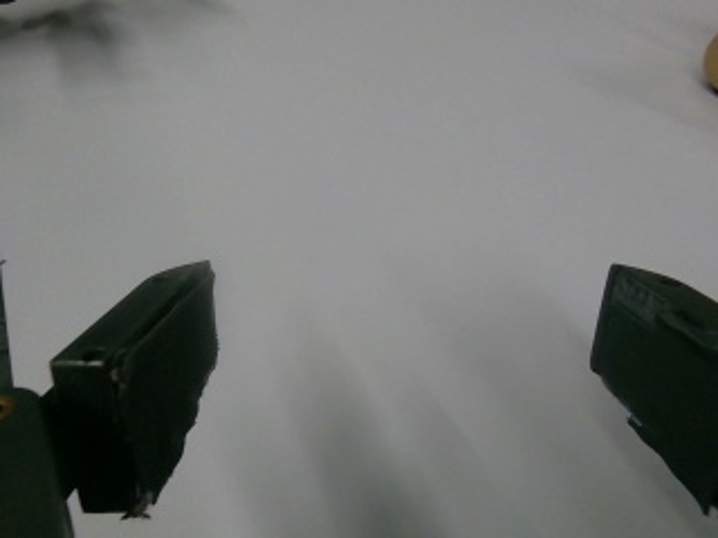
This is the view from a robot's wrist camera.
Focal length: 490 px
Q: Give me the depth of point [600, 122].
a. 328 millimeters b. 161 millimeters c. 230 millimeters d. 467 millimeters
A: c. 230 millimeters
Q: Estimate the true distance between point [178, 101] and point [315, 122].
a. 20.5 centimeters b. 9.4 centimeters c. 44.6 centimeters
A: b. 9.4 centimeters
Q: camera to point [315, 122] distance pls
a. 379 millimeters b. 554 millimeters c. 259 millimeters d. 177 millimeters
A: c. 259 millimeters
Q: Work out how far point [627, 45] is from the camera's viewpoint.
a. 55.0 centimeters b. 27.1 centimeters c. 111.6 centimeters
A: b. 27.1 centimeters
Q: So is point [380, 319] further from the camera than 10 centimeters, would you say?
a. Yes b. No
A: a. Yes
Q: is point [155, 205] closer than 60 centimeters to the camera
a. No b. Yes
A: b. Yes
